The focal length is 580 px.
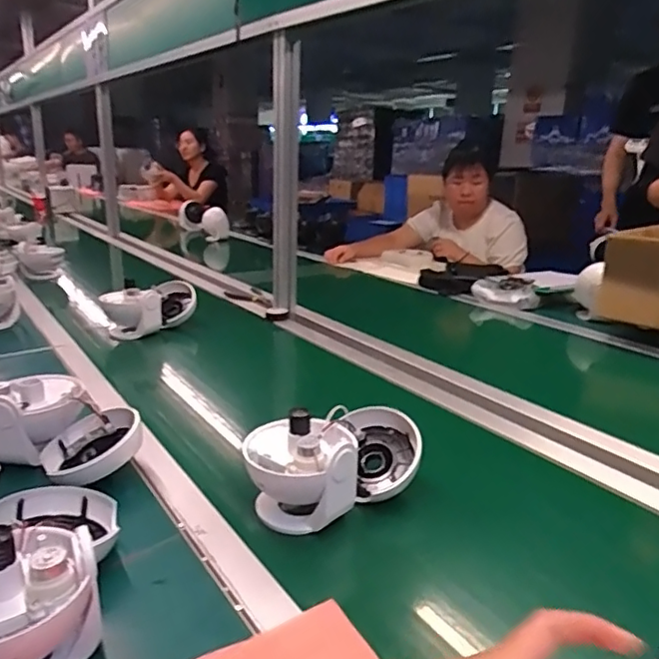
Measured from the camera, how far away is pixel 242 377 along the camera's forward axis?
4.197 feet

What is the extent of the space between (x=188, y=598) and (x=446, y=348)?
164.2cm

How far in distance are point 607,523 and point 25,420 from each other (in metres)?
0.736

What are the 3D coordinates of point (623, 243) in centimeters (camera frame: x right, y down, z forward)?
(57.8, -17.0, 113.1)

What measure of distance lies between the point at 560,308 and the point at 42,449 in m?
1.187

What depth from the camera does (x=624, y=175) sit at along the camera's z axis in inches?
81.80

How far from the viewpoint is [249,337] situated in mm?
1286

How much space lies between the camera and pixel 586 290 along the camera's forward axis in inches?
52.04

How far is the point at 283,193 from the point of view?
1.244 meters

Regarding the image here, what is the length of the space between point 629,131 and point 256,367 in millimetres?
1827

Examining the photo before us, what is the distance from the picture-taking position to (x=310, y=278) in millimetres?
1838

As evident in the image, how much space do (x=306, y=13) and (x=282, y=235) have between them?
1.518 feet

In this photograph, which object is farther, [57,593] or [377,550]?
[377,550]

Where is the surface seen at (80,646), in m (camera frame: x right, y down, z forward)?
(-0.185, 0.235, 0.428)

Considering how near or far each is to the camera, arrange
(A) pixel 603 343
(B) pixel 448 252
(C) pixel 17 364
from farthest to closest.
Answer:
1. (B) pixel 448 252
2. (A) pixel 603 343
3. (C) pixel 17 364

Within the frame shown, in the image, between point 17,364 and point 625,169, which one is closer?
point 17,364

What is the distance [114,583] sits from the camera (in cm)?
52.0

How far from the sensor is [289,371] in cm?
128.8

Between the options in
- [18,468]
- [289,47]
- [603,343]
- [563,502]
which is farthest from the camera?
[603,343]

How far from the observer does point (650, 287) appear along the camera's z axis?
1126 mm

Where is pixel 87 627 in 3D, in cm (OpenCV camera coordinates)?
(-17.9, 22.1, 42.7)

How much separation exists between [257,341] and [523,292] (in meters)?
0.676

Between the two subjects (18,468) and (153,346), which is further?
(153,346)
